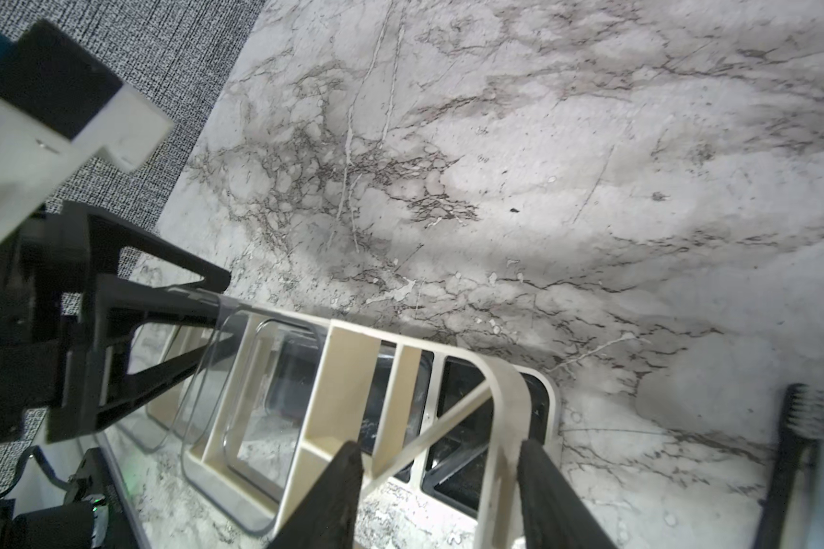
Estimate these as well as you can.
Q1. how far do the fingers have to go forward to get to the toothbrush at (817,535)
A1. 12 millimeters

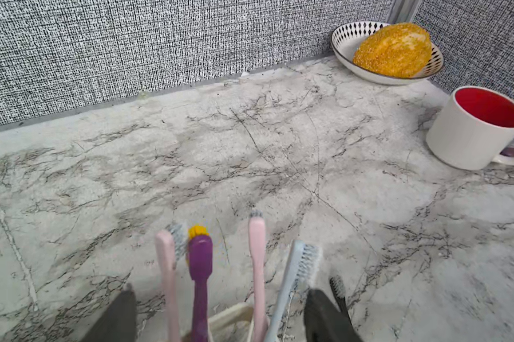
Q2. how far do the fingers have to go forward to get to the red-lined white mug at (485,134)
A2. 266 millimeters

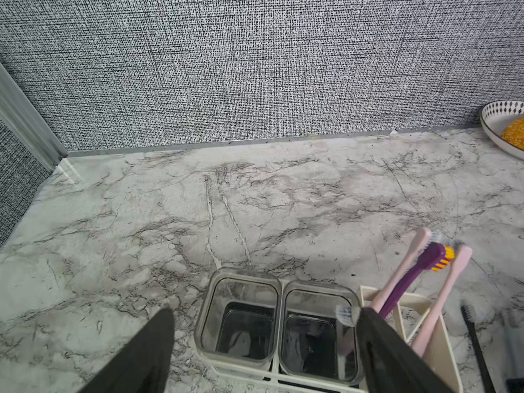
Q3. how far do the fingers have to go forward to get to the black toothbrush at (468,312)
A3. 149 millimeters

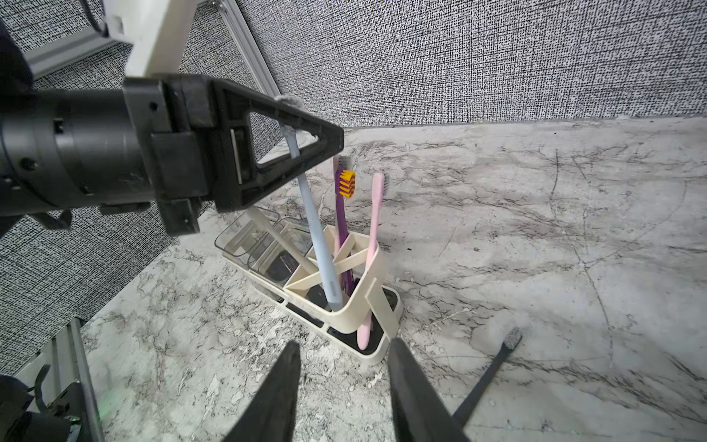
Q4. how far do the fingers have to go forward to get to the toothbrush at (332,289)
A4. 89 millimeters

